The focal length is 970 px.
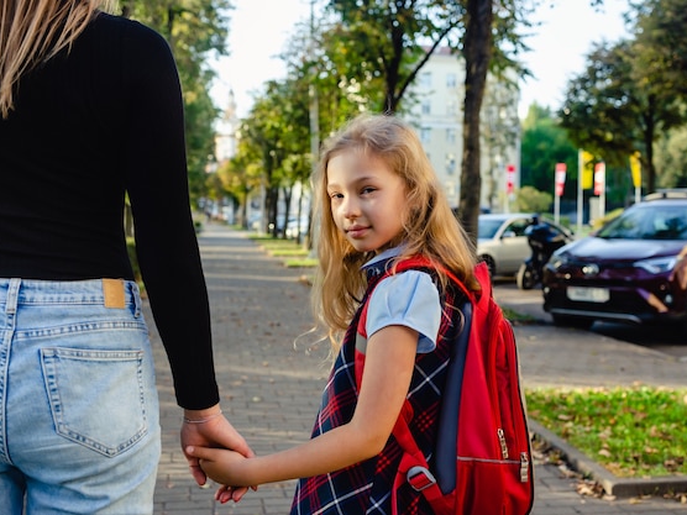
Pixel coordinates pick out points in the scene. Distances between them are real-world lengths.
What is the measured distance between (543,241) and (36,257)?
18.3 meters

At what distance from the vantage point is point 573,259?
12.3 meters

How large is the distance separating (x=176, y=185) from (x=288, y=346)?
9.37 meters

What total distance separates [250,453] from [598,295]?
10.4m

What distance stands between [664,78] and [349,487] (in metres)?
23.4

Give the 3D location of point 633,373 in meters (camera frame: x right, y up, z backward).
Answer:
(2.82, -1.13, -9.37)

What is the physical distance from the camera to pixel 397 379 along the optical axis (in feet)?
6.12

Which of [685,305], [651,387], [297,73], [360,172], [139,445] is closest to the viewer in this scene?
[139,445]

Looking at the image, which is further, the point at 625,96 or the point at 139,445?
the point at 625,96

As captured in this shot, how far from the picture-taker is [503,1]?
13.7 metres

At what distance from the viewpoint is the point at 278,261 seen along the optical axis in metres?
30.7

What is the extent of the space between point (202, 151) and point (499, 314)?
125 feet

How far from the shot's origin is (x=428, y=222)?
6.93ft

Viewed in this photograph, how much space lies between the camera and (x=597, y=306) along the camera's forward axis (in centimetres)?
1191

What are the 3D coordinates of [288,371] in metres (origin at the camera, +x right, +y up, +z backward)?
(-0.53, -1.09, -9.31)

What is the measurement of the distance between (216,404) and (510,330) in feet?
2.07

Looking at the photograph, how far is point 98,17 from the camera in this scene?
182cm

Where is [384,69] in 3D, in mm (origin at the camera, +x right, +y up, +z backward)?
(814, 3691, -19021)

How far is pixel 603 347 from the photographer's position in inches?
438

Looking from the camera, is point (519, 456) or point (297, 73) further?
point (297, 73)

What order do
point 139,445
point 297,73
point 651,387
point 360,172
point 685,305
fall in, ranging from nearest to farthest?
point 139,445 → point 360,172 → point 651,387 → point 685,305 → point 297,73

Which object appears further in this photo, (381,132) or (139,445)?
(381,132)

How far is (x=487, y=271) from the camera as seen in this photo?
2.13m
